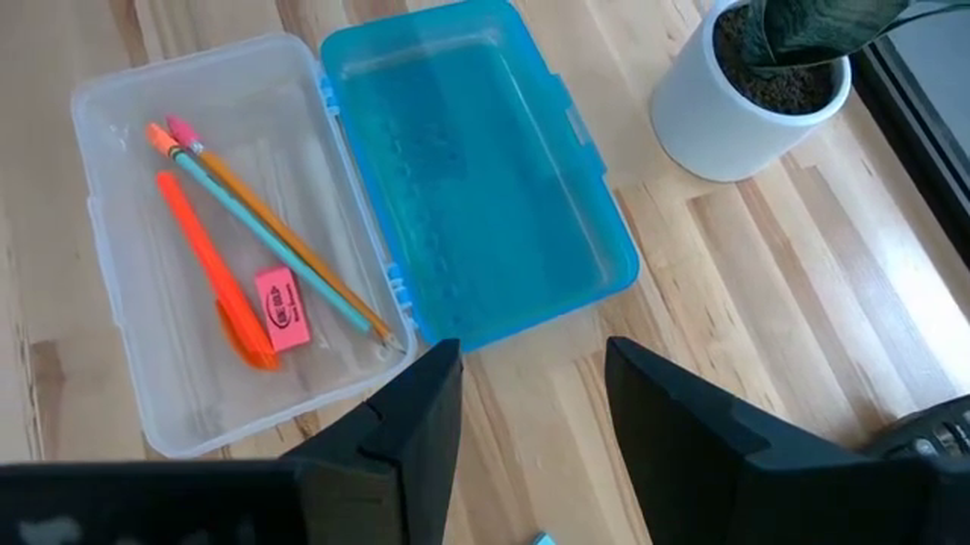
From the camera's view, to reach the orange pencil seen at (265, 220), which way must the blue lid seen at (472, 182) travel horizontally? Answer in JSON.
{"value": "left"}
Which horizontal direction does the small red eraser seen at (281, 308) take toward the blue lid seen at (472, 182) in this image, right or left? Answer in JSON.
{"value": "right"}
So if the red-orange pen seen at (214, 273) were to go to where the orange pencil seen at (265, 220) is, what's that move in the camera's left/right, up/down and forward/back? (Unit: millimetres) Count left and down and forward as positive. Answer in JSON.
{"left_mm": -23, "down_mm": -31, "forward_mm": 13}
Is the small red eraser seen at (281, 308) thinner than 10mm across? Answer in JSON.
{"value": false}
